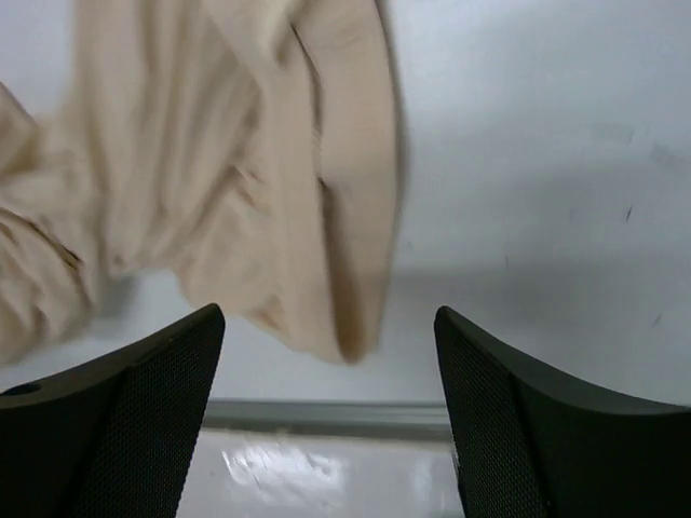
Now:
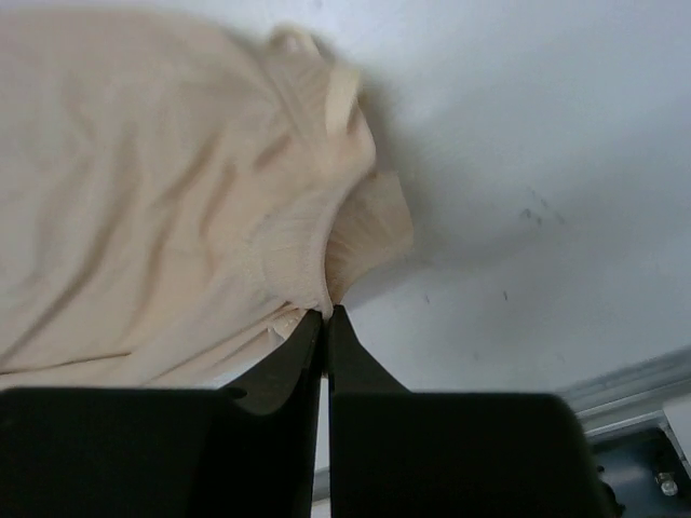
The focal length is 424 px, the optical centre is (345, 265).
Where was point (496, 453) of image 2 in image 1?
on the gripper
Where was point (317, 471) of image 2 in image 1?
on the gripper
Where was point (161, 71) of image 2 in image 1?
out of view
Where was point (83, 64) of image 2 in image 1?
out of view
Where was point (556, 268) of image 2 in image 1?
out of view
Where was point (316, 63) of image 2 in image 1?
out of view
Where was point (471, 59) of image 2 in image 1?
out of view
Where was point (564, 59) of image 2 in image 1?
out of view
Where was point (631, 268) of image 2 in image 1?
out of view
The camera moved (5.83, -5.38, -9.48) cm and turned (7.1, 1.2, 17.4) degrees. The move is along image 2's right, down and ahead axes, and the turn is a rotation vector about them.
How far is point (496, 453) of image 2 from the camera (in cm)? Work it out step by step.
In image 1: it moves with the camera, so can't triangulate
Estimated depth ≈ 3.0 cm
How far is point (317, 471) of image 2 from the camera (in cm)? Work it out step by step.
In image 1: it moves with the camera, so can't triangulate
Estimated depth ≈ 5.7 cm
